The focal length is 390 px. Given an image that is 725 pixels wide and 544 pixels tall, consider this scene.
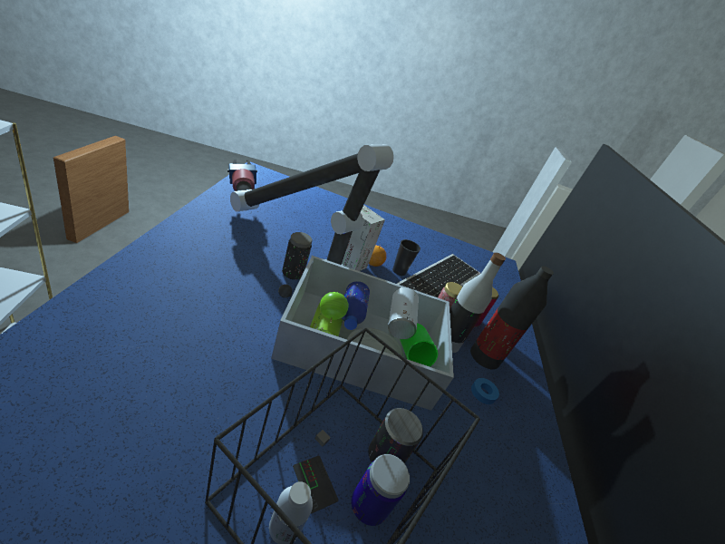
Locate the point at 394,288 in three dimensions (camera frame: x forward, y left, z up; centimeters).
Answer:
(103.0, -8.4, -4.4)

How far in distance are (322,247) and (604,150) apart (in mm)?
999

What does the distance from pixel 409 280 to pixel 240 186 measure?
59.8 centimetres

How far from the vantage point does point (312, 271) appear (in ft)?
3.406

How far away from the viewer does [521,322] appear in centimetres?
95.7

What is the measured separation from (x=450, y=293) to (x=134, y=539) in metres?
0.813

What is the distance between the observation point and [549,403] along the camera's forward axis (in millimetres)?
1025

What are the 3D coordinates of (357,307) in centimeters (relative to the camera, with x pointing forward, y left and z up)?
(91.6, 1.2, -8.3)

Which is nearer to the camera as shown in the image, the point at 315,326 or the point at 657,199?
the point at 315,326

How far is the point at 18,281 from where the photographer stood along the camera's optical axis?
1379 mm

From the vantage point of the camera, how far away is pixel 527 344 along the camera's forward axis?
1.196 metres

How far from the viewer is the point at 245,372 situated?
82.6 cm

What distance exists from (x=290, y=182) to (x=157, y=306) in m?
0.453

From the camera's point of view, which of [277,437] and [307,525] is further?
[277,437]

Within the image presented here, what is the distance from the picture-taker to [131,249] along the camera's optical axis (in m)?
1.012

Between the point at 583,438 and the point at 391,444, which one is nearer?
the point at 391,444

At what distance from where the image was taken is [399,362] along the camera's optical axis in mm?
822
